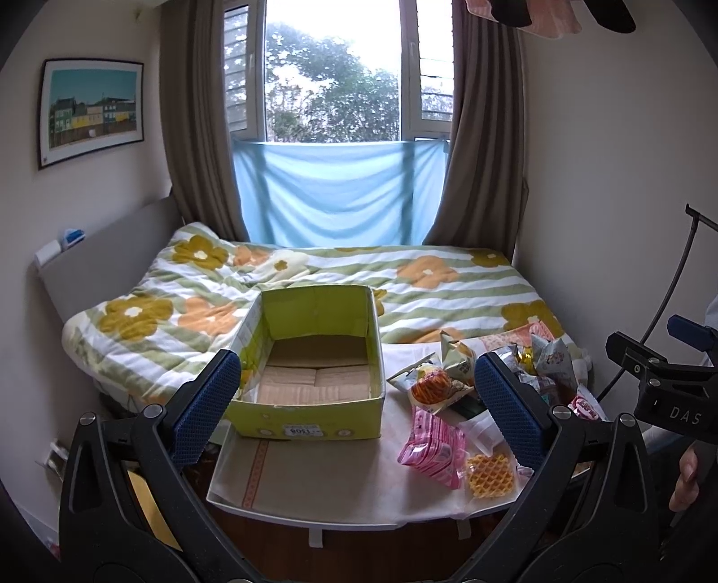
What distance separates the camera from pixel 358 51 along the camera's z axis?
124.9 centimetres

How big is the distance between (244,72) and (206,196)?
0.83m

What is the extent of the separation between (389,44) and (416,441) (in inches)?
73.19

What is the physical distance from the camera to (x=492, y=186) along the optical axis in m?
1.40

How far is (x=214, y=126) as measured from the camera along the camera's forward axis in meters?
1.24

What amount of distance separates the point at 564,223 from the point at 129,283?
6.620 feet

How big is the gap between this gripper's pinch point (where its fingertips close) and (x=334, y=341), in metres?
0.49

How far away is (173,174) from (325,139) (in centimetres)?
96.2

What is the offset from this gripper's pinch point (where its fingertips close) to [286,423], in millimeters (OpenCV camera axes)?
(-103, 177, 215)

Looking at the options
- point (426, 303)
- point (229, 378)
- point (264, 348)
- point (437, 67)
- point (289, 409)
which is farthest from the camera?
point (437, 67)

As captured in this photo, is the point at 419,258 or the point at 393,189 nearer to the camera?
the point at 419,258

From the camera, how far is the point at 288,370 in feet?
1.73

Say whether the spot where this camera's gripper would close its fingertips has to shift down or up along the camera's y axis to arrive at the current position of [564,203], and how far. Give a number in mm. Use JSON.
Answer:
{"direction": "up", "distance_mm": 364}

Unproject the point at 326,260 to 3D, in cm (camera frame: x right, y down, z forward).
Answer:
(-15.7, -7.7, 136.0)

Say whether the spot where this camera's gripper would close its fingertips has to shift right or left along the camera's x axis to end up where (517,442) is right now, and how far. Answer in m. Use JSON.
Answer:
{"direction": "right", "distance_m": 0.055}

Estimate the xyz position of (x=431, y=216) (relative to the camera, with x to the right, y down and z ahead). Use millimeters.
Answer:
(470, -377, 1696)

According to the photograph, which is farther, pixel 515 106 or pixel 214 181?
pixel 214 181

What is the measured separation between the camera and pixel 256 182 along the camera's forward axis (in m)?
1.58

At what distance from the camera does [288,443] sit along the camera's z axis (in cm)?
38.1

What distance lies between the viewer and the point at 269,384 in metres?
0.49

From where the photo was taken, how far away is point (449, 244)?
1.59 metres

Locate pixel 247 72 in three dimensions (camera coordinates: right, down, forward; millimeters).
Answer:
(-677, -1249, 1251)

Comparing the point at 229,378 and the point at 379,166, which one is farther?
the point at 379,166

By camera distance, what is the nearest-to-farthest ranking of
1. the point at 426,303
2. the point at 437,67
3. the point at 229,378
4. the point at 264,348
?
the point at 229,378, the point at 264,348, the point at 426,303, the point at 437,67

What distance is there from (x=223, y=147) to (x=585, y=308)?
1.97 m

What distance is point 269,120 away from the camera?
1.43m

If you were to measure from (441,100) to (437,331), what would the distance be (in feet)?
4.48
